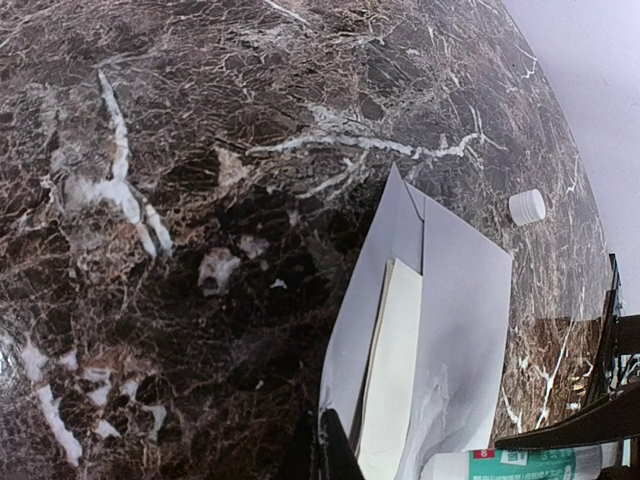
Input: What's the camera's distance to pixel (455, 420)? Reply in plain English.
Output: Looks like 15.5 cm.
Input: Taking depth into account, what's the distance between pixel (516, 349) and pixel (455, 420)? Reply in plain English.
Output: Around 8.3 cm, point to point.
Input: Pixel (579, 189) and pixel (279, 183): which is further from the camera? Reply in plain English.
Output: Looks like pixel (579, 189).
